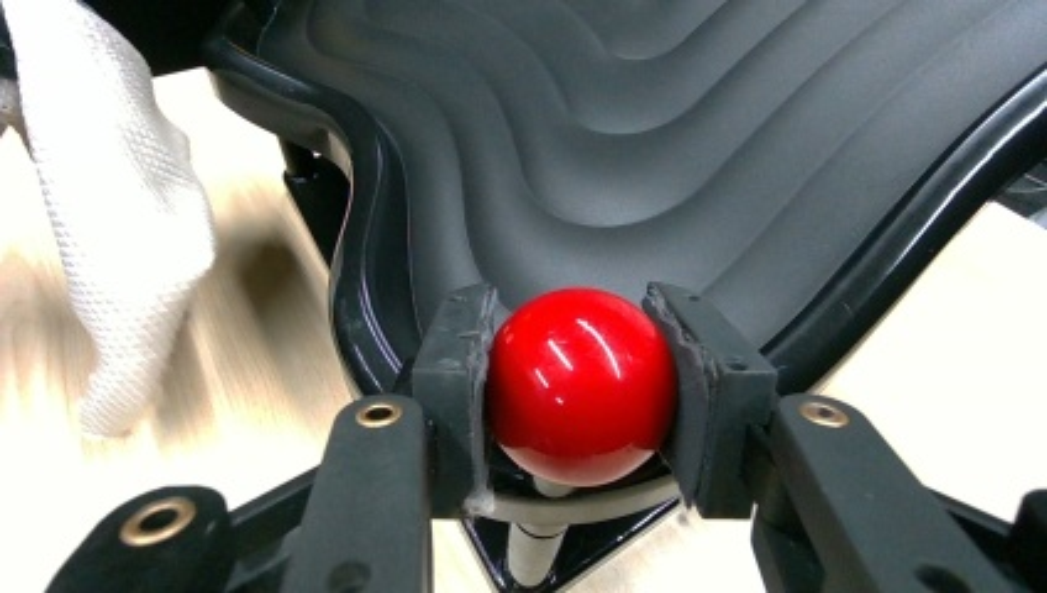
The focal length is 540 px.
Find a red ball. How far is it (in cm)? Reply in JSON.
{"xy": [581, 381], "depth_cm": 6.9}
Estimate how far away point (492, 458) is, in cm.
9.8
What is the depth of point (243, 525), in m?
0.057
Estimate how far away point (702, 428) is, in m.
0.069
